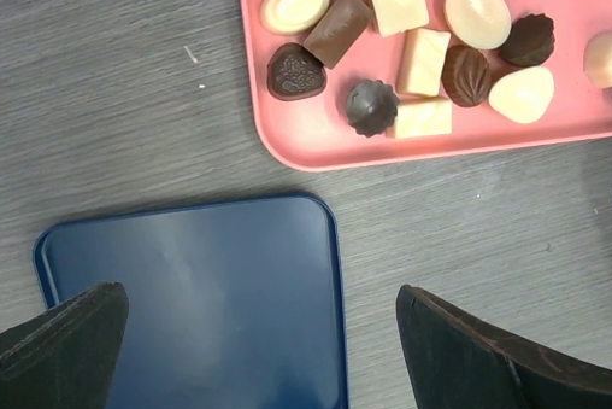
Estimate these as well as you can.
<question>With a barrier placed midway between the mid-brown chocolate block located at [348, 17] and the blue lid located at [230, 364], which side of it in the image, right or left, would the arm reach to grab the blue lid?</question>
<answer>left</answer>
<question>Dragging the mouse pointer from the blue lid to the mid-brown chocolate block located at [348, 17] in this image, which way would it move, right or left?</question>
<answer>right</answer>
